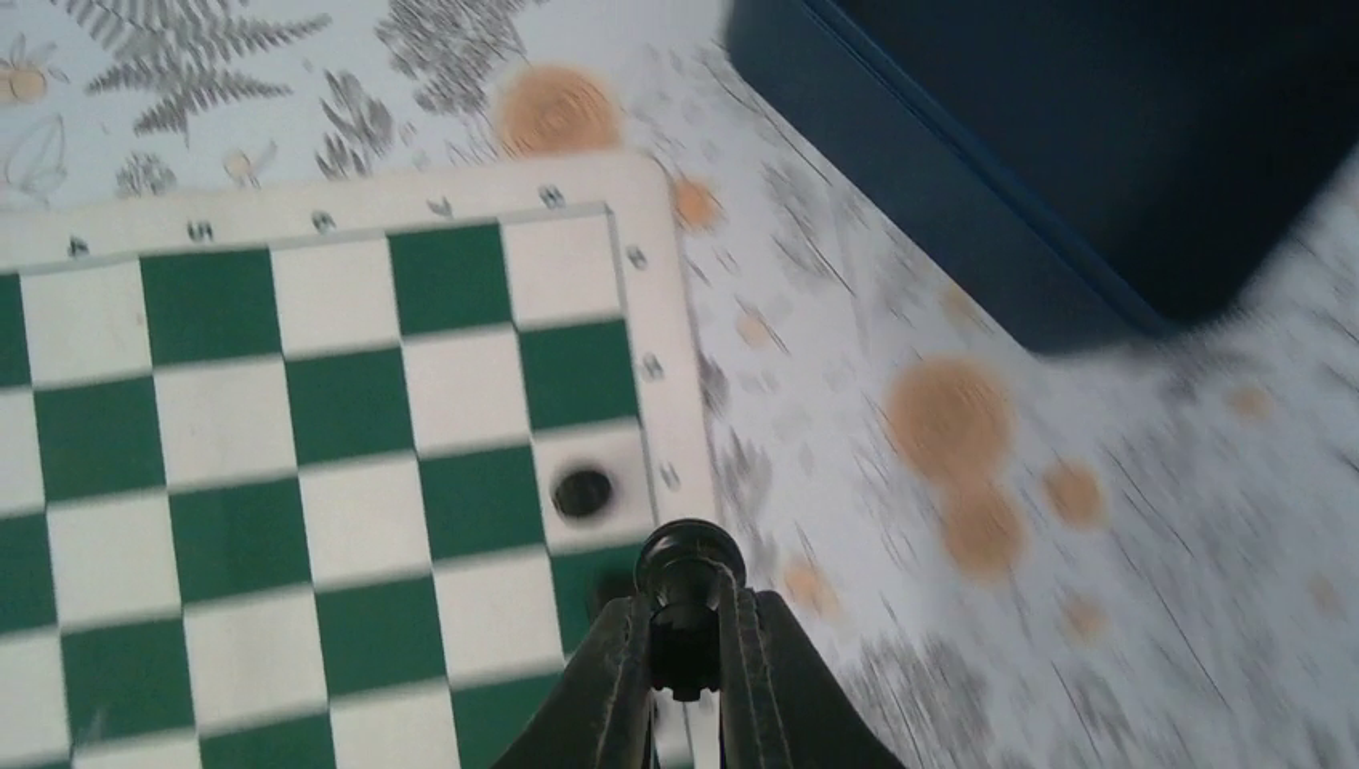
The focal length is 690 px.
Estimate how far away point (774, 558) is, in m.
0.235
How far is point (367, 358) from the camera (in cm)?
22.3
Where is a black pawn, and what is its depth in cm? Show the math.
Pixel: (582, 492)
Edge pixels: (562, 514), (603, 473)
Size in pixels = sqrt((603 - 562)^2 + (514 - 473)^2) = 58 px
Physical size: about 1.9 cm
Distance = focal length * physical size / size in pixels = 690 * 1.9 / 58 = 22.6 cm
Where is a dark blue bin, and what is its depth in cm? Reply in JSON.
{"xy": [1096, 144], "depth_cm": 26.0}
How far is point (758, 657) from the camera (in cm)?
7.1
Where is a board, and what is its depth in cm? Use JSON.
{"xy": [322, 364], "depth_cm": 22.1}
